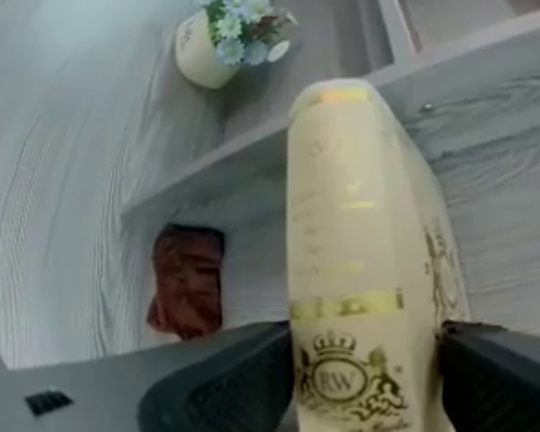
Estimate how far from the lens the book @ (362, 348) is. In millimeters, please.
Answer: It's 79 millimeters away.
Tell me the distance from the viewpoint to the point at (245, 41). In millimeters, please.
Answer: That's 348 millimeters.
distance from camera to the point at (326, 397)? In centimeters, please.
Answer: Around 8.2 centimeters.
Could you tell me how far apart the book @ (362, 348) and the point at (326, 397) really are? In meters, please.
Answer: Close to 0.021 meters.
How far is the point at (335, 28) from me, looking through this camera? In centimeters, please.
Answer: Close to 35.9 centimeters.
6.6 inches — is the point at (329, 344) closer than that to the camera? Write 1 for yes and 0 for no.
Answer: 1
